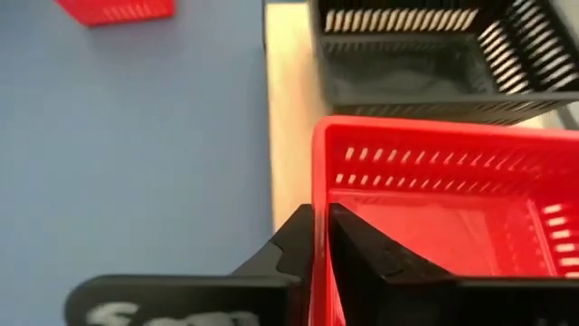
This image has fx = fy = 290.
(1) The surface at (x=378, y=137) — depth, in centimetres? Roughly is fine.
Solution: 12 centimetres.
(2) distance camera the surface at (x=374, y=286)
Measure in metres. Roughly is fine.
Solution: 0.06 metres.
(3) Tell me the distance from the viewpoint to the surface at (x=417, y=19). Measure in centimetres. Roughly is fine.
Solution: 22 centimetres.
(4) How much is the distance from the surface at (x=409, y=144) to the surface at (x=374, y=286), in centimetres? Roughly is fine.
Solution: 8 centimetres.
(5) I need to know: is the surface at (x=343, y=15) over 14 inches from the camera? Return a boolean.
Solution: False
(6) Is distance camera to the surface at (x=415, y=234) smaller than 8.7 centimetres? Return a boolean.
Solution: False
